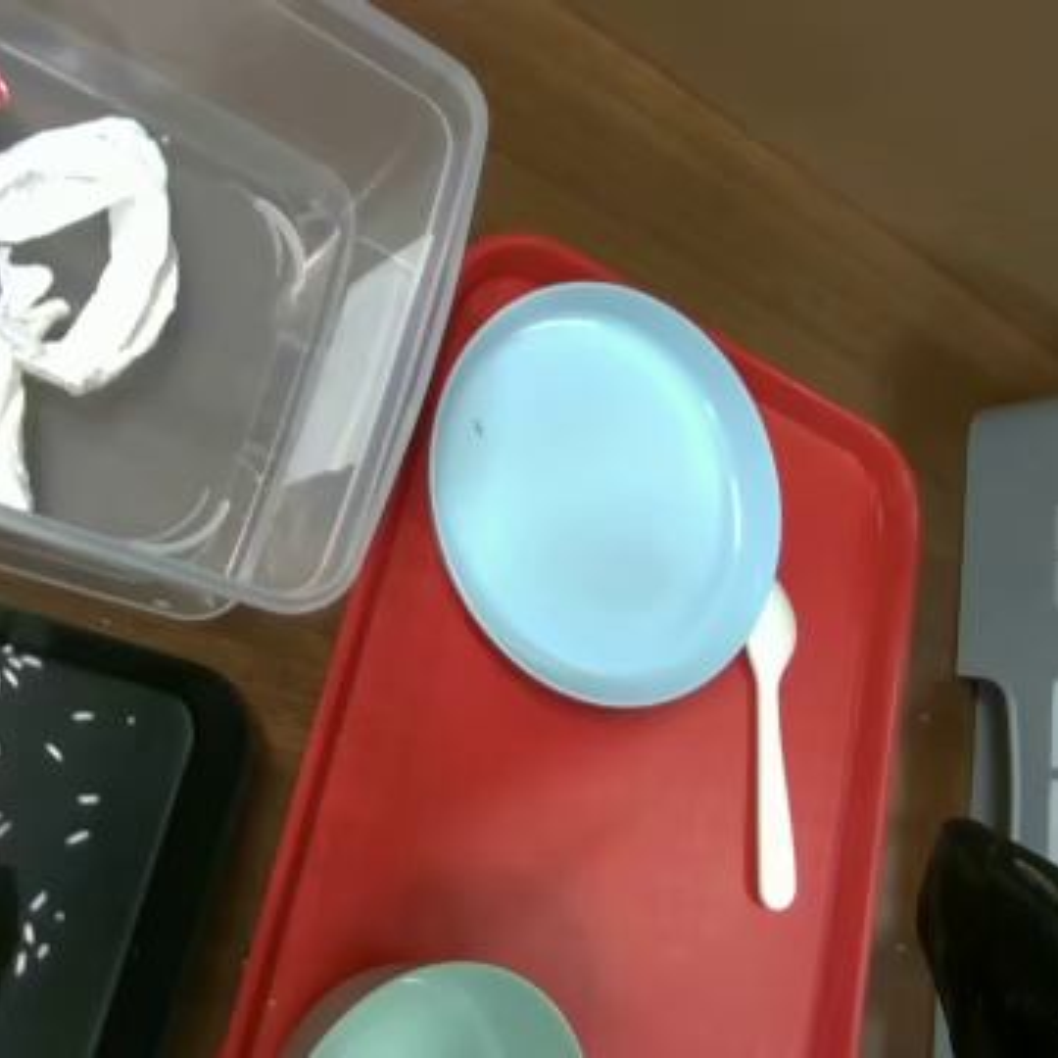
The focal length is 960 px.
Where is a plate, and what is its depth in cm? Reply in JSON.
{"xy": [603, 471], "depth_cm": 42.9}
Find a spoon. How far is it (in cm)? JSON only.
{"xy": [774, 633], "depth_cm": 45.9}
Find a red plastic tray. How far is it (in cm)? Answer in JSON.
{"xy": [518, 824], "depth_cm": 38.7}
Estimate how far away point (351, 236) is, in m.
0.378
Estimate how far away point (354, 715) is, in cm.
36.1
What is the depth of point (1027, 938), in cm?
7.7
